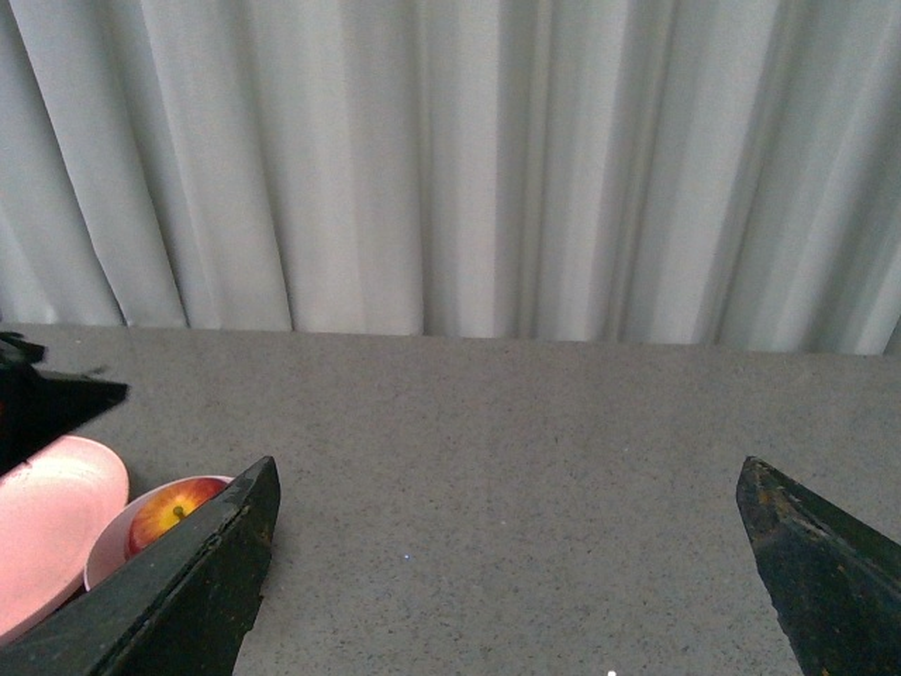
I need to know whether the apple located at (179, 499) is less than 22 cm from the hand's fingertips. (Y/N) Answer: N
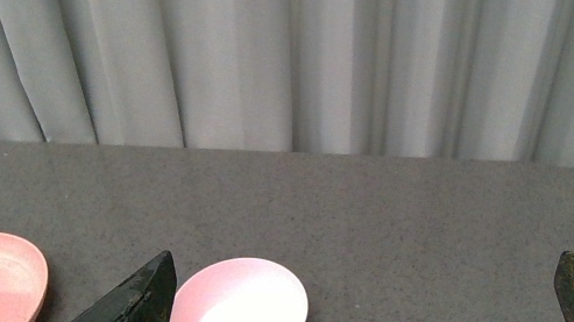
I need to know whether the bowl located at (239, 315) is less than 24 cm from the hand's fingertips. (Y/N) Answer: N
